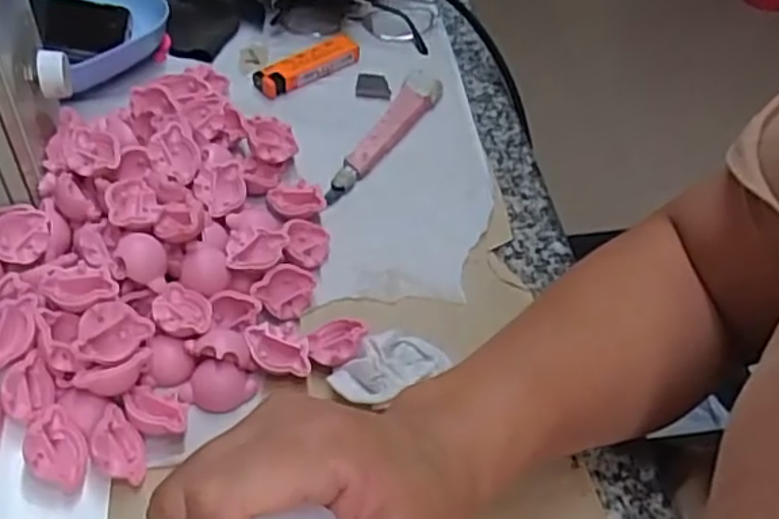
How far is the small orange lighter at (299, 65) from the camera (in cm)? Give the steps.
Edge pixels: (255, 87), (357, 43)
Real size ≈ 7.9 cm
Apparent size = √((357 - 255)² + (87 - 43)²) = 111 px
Focal length ≈ 760 px
Distance = focal length · real size / apparent size = 760 · 7.9 / 111 = 54.1 cm
